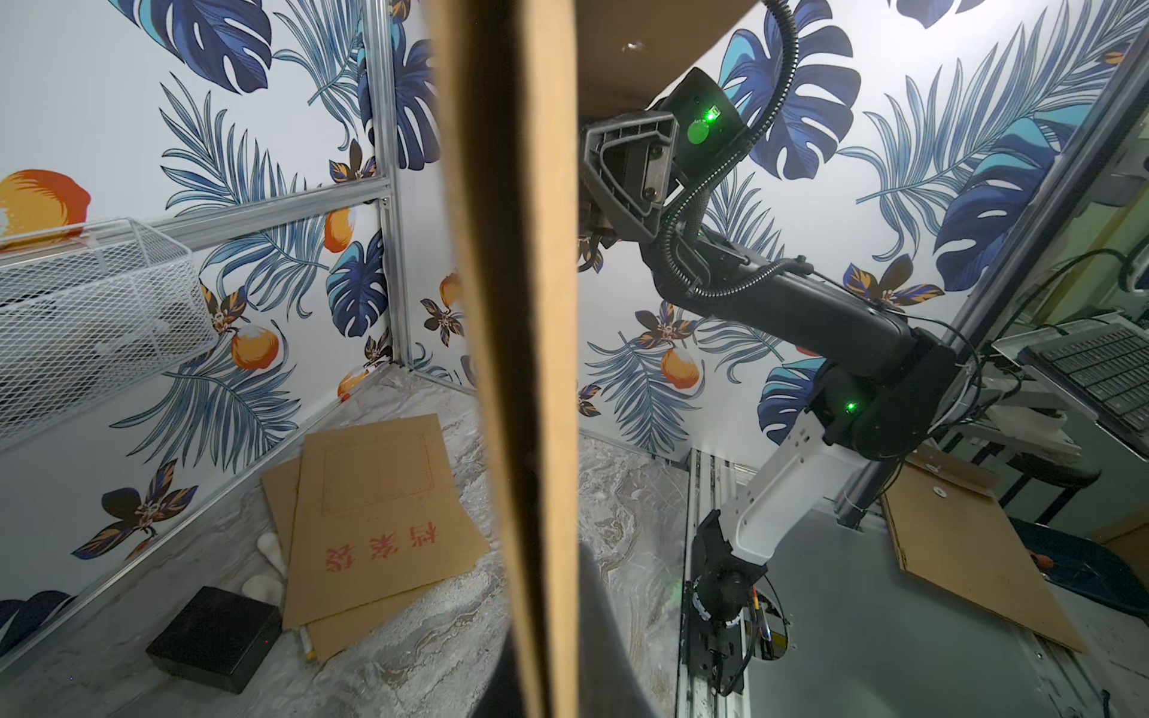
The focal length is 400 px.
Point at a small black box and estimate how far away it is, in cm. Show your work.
Position in the image: (213, 647)
Opposite edges: (169, 623), (266, 653)
Size in the image = sqrt((266 - 169)**2 + (653 - 623)**2) = 102 px
Real size ~ 11.0 cm
Distance = focal length * real size / size in the image = 400 * 11.0 / 102 = 43.1 cm
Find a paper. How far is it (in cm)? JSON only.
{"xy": [385, 534], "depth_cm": 61.5}
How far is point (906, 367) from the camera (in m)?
0.365
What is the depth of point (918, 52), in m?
0.511
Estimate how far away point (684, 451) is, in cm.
88.4
